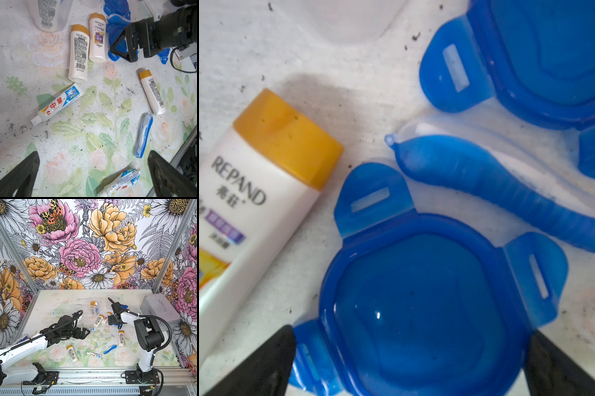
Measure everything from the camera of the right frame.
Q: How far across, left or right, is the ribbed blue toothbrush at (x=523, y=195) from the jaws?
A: My estimate is 4.7 cm right.
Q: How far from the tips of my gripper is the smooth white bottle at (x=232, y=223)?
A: Something like 7.8 cm.
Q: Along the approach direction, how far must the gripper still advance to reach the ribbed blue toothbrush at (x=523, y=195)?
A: 2.0 cm ahead.
